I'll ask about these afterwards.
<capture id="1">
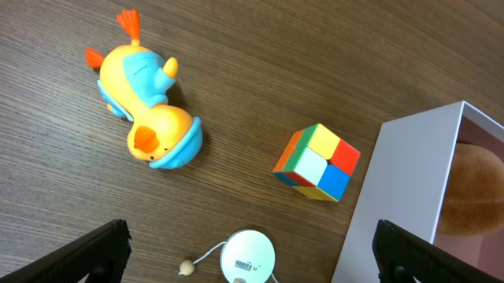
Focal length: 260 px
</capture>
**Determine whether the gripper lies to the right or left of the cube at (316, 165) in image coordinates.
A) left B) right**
A) left

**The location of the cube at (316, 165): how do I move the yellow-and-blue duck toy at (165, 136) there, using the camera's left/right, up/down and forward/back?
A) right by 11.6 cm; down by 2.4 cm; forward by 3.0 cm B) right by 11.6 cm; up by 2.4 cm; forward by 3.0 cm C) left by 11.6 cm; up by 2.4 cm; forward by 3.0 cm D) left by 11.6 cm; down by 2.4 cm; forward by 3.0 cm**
A) right by 11.6 cm; down by 2.4 cm; forward by 3.0 cm

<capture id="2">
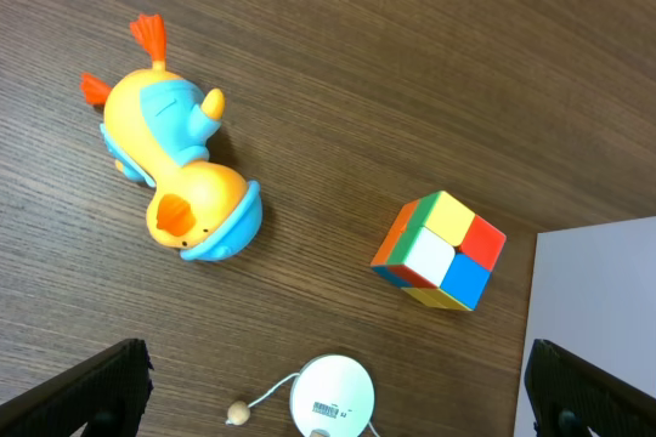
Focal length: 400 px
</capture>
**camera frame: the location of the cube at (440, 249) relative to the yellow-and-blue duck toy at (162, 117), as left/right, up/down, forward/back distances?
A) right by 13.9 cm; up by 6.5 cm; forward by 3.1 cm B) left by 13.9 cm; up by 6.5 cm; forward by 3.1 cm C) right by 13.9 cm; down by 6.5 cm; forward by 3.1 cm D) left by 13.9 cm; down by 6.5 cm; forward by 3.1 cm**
C) right by 13.9 cm; down by 6.5 cm; forward by 3.1 cm

